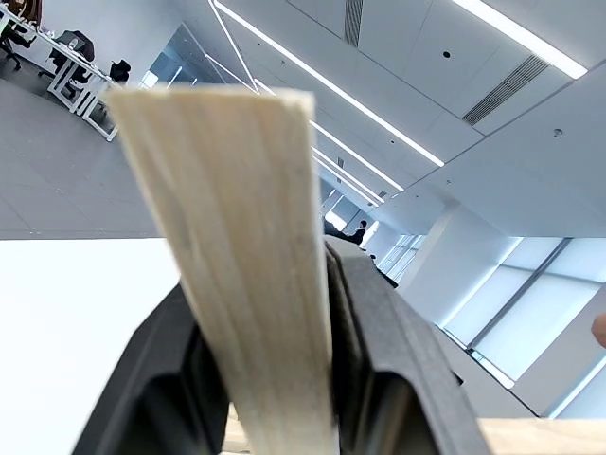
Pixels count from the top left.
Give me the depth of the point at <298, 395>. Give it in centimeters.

6.5 cm

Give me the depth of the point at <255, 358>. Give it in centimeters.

6.1 cm

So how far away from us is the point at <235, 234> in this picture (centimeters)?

5.2 cm

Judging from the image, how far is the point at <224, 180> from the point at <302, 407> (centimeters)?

5.4 cm

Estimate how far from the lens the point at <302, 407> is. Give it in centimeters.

6.7 cm

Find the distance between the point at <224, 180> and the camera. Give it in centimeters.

4.9 cm

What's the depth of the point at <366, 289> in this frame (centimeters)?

6.2 cm

